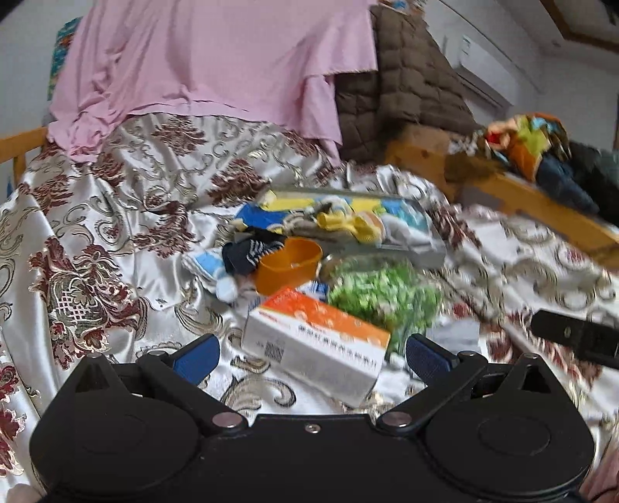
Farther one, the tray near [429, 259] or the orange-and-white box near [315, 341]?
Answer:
The tray.
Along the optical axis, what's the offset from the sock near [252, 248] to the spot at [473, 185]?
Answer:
32.5 cm.
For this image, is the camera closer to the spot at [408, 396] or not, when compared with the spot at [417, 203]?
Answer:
Yes.
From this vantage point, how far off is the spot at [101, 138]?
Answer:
61.8 cm.
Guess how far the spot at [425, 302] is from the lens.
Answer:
32.1 cm.
